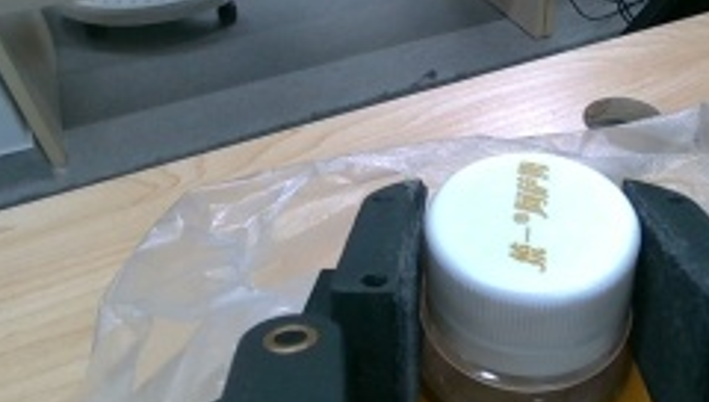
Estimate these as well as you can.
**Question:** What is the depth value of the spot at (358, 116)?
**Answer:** approx. 15.7 inches

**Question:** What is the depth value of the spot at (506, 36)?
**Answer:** approx. 65.2 inches

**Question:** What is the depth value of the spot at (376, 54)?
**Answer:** approx. 64.8 inches

